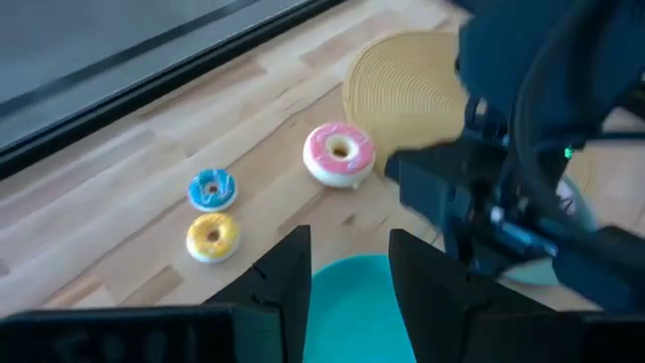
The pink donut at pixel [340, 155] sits 308 mm from the gripper's fingertips.
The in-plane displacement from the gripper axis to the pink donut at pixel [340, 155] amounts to 7 mm to the right and 51 mm down.
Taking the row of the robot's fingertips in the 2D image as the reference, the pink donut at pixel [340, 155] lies above it.
